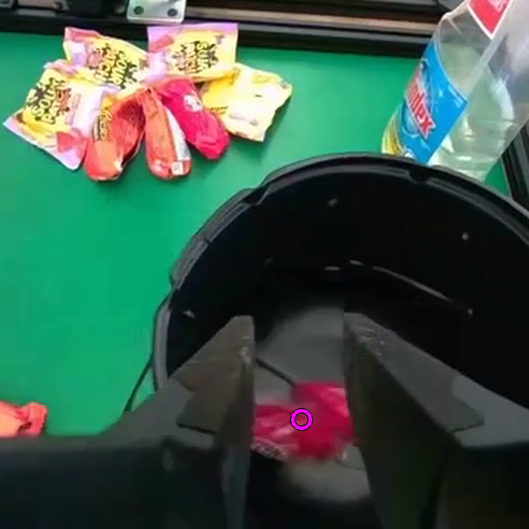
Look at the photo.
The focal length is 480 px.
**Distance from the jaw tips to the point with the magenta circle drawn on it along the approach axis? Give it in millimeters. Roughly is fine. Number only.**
123

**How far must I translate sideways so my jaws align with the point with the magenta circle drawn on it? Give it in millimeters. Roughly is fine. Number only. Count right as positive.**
19

